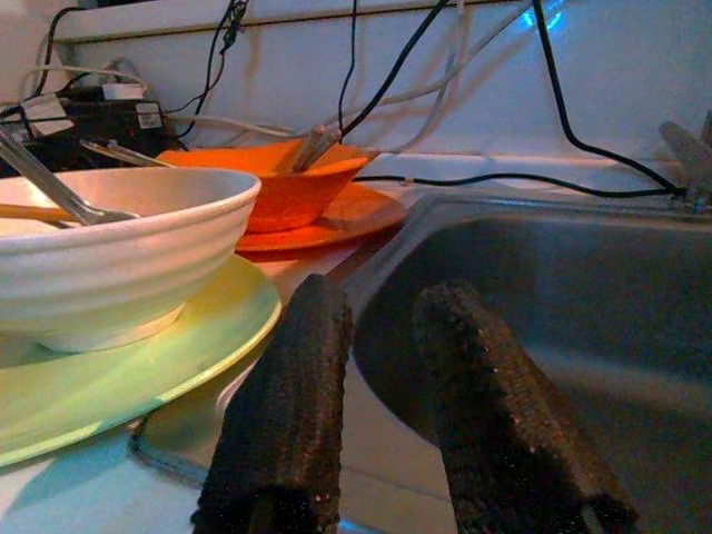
What's the distance to the white bowl near 105,251 from the camera position? (in inches) No need to be exact. Answer in a sentence.
=> The range from the camera to the white bowl near 105,251 is 6 in.
Find the depth of the point at 507,18. (in inches) No need to be exact. Answer in a sentence.
=> The point at 507,18 appears at a camera distance of 17 in.
Looking at this photo, what's the depth of the point at 683,23? (in inches) No need to be exact. Answer in a sentence.
=> Seen from the camera, the point at 683,23 lies at a depth of 16 in.
Between the point at 296,323 and the point at 186,361, which is at greater depth? Answer in a sentence.
=> Checking the point at 296,323 against the point at 186,361, the farther from the camera turns out to be the point at 186,361.
Give the depth of the point at 193,336 relative to the camera. (in inches) No need to be exact. Answer in a sentence.
=> Measured from the camera, the point at 193,336 is 8 in away.
Distance from camera to the point at 302,58: does it exceed 10 in?
=> Yes
